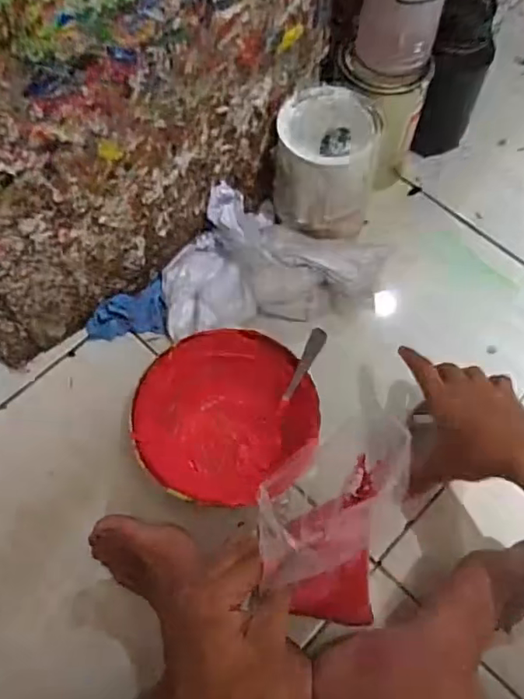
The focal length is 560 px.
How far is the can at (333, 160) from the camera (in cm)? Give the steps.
Opposite edges: (324, 83), (324, 238)
True span ~ 17.8 cm
Span in pixels = 238 - 83 = 155 px
Depth = focal length * true span / span in pixels = 560 * 17.8 / 155 = 64.3 cm
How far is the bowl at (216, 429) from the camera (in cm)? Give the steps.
Opposite edges: (130, 418), (320, 418)
True span ~ 19.2 cm
Span in pixels = 320 - 130 = 190 px
Depth = focal length * true span / span in pixels = 560 * 19.2 / 190 = 56.6 cm
